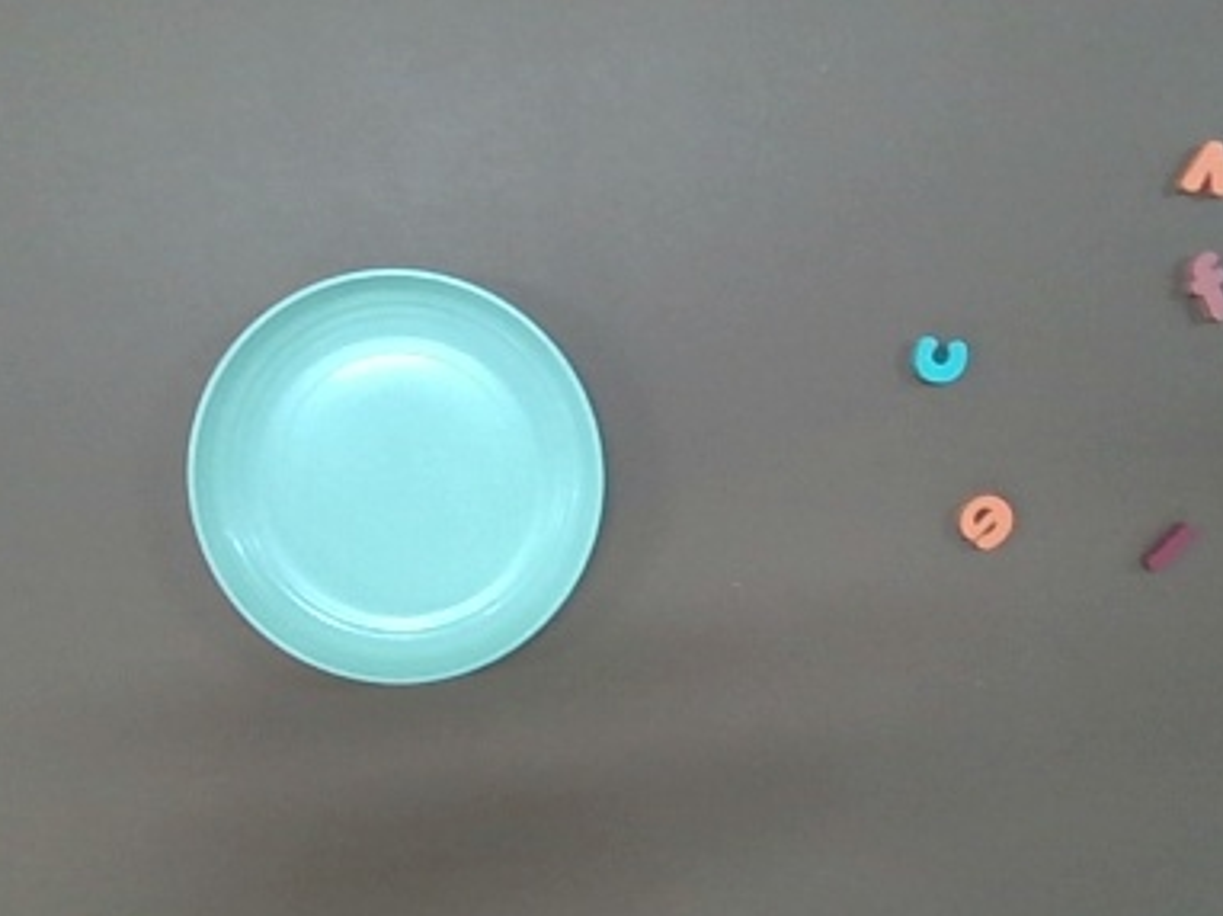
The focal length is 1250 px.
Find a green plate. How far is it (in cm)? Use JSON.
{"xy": [395, 478], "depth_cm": 60.6}
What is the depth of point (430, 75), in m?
0.581
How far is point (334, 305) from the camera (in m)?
0.580
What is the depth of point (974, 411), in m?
0.609
